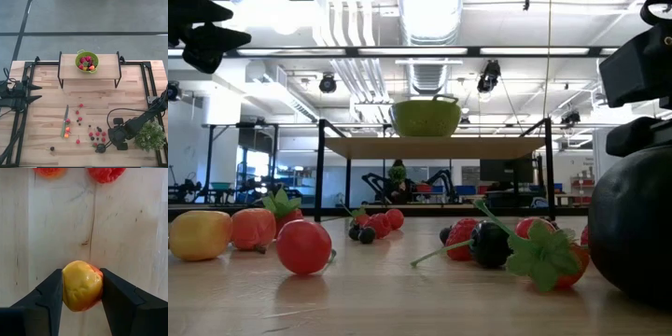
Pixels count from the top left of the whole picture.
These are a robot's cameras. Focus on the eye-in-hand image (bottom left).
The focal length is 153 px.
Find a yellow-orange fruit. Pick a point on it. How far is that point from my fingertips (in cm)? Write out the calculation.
Where the fingertips would meet: at (84, 277), depth ≈ 10.9 cm
Yellow-orange fruit: at (81, 286), depth ≈ 9.2 cm
Forward = object depth - fingertip depth = 9.2 - 10.9 = -1.7 cm
Right of the fingertips ≈ -0.3 cm
Down from the fingertips ≈ 0.2 cm
Distance = √(forward² + right² + down²) = √((-1.7)² + (-0.3)² + 0.2²) = 1.7 cm
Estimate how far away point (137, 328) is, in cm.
6.2
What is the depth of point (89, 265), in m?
0.101
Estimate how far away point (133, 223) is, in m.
0.105
